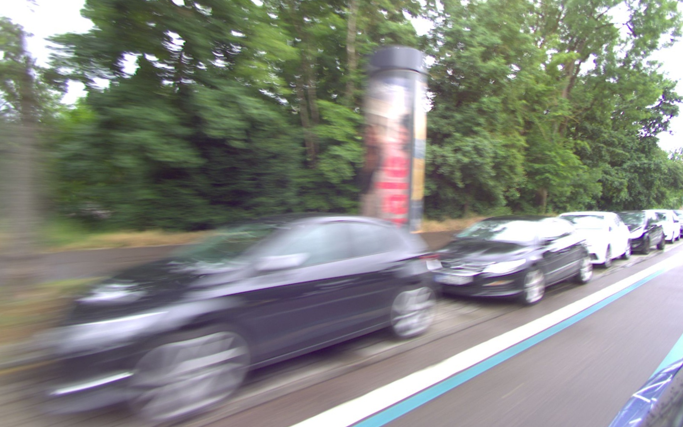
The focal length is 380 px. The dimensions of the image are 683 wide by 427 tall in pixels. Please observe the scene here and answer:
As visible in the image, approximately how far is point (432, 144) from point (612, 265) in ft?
26.7

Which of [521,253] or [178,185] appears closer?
[521,253]

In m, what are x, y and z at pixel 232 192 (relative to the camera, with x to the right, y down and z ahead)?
(-3.61, -0.67, 12.65)

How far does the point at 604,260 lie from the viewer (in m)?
9.80

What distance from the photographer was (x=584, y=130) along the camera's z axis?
3461 centimetres

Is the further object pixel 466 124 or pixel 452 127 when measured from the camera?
pixel 452 127

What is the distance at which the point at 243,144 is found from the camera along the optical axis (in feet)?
35.8

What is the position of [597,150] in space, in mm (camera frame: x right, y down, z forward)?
(22801, -5390, 34273)

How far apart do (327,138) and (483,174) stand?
723 cm

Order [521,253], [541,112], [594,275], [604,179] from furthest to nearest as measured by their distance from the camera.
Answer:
[604,179], [541,112], [594,275], [521,253]

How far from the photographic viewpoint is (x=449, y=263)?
21.5ft

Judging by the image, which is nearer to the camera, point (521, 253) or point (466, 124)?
point (521, 253)

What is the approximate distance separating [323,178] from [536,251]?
9.23 metres

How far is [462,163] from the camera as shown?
57.3 ft

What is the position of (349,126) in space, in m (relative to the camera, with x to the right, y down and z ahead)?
(0.28, -3.14, 14.27)

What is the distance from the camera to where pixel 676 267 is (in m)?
9.88

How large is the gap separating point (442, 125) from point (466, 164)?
328 centimetres

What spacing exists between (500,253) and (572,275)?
249 cm

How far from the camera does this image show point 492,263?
5901mm

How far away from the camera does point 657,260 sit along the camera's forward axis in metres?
11.5

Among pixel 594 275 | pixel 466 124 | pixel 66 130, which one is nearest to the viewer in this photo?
pixel 594 275

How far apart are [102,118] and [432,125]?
12.3 metres

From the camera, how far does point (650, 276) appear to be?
8650 mm
